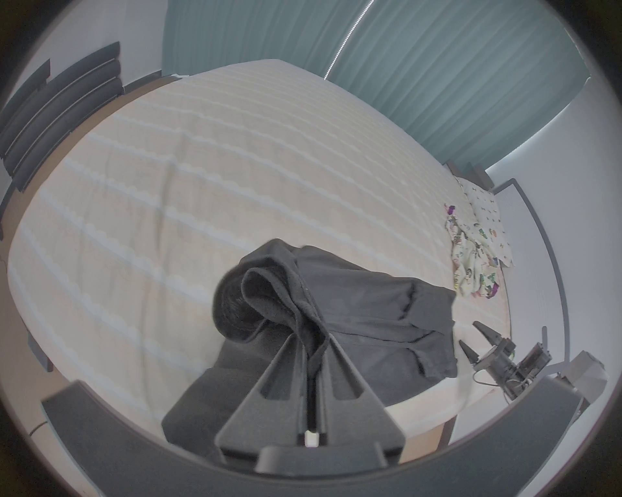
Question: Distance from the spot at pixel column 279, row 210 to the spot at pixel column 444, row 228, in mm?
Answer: About 592 millimetres

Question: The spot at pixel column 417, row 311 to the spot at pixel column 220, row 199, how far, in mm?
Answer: About 382 millimetres

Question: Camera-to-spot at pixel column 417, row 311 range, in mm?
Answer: About 271 millimetres

